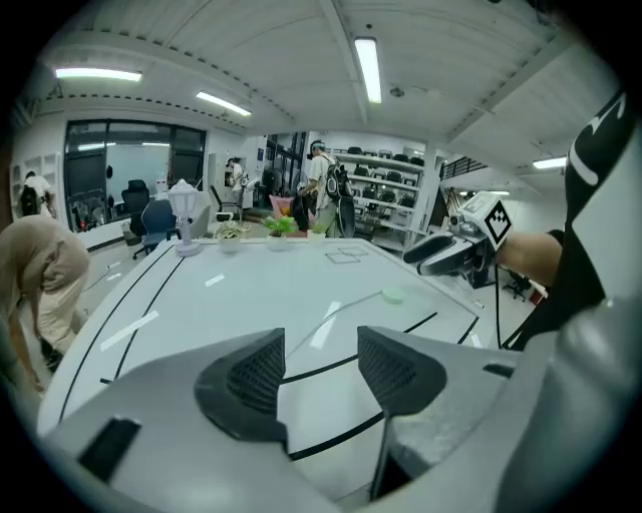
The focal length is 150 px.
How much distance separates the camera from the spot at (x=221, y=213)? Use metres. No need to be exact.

Close to 2.06 m.

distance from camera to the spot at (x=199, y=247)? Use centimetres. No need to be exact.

Maybe 36 cm.

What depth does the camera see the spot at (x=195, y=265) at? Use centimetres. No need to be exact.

Somewhere near 30 cm.

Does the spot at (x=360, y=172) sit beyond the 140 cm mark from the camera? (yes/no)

Yes.

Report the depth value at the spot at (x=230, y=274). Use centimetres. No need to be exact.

Looks like 30 cm.

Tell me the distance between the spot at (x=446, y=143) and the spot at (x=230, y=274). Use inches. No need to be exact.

~175 in

